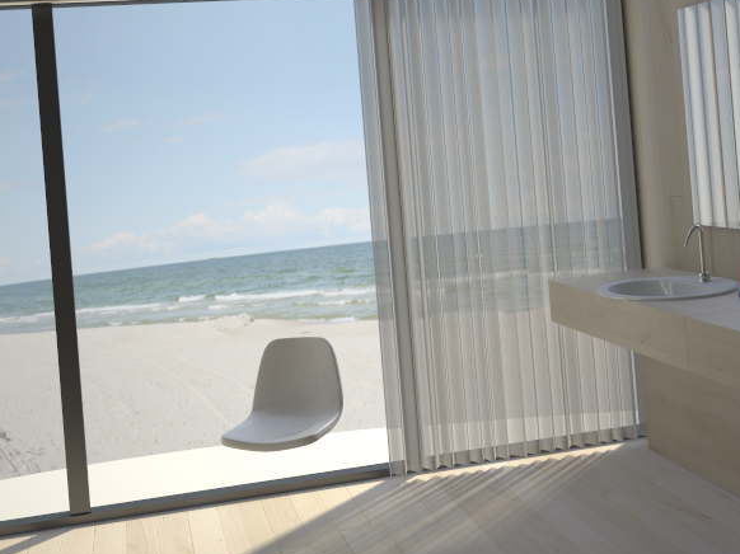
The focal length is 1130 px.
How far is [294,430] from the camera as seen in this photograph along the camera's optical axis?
4.26 metres

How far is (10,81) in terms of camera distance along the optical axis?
14076 mm

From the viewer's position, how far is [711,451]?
172 inches

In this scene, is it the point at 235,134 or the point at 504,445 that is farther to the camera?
the point at 235,134

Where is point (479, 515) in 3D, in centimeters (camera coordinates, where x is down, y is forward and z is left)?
(87, 429, -41)

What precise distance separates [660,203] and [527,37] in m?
0.92

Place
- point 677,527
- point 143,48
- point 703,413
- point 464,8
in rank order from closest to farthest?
point 677,527, point 703,413, point 464,8, point 143,48

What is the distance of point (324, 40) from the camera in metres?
14.7

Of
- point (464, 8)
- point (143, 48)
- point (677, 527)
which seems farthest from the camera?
point (143, 48)

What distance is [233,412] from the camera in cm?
1511

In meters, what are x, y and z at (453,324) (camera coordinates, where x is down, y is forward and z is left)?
(0.20, 4.77, -0.35)

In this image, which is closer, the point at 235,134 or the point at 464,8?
the point at 464,8

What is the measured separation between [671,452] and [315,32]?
35.8 feet

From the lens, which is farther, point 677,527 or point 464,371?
point 464,371

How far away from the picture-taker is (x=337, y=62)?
48.3ft

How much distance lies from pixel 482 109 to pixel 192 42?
10441 millimetres

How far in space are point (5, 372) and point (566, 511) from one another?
37.4 ft

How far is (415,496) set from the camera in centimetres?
459

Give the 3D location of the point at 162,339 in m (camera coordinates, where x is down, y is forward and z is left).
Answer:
(0.79, 14.87, 2.67)

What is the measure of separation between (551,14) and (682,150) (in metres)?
0.81

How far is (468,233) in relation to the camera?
478 cm

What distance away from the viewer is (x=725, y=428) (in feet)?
13.9

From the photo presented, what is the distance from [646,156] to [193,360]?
10.8 metres
